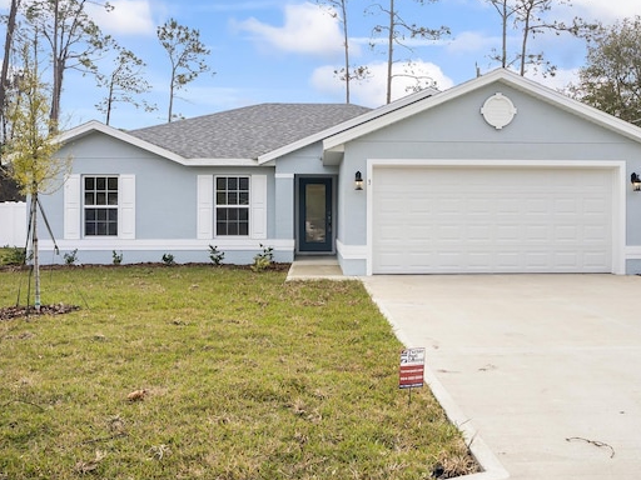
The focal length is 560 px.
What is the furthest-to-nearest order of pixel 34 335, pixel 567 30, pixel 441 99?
1. pixel 567 30
2. pixel 441 99
3. pixel 34 335

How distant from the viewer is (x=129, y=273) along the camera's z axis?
1247 cm

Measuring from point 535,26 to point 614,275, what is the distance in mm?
16292

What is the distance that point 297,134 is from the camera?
16.0 metres

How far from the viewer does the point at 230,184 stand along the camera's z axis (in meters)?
14.3

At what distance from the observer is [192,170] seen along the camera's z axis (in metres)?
14.1

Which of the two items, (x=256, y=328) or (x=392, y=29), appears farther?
(x=392, y=29)

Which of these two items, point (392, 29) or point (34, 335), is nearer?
point (34, 335)

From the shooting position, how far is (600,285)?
10.1 metres

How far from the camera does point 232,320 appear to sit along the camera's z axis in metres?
7.25

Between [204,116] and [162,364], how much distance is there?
13.7 metres

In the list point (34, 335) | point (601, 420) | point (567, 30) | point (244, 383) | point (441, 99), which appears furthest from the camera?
point (567, 30)

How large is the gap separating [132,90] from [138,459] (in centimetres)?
2907

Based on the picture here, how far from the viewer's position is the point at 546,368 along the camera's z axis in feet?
17.1

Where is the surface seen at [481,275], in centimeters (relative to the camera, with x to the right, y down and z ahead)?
(337, 75, 1152)

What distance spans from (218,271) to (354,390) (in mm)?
8588

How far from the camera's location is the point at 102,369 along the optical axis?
517cm

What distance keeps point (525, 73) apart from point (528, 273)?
15.4 m

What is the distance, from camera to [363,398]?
4.35 metres

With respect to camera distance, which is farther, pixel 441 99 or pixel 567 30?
pixel 567 30

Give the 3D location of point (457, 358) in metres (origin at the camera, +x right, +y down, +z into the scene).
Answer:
(1.39, 1.19, 5.57)

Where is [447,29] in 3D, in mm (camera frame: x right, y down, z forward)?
(5629, -9338, 24238)

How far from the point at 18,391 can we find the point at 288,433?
7.75 ft
